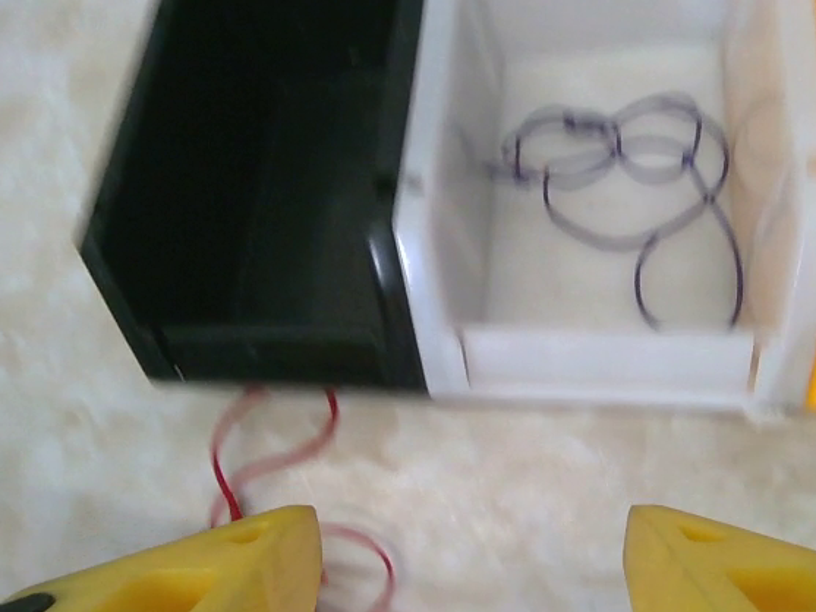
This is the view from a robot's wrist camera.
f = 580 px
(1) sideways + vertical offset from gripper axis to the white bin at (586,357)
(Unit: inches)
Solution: 1.5 in to the right, then 0.8 in down
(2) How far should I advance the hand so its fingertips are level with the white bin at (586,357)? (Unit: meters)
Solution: 0.093 m
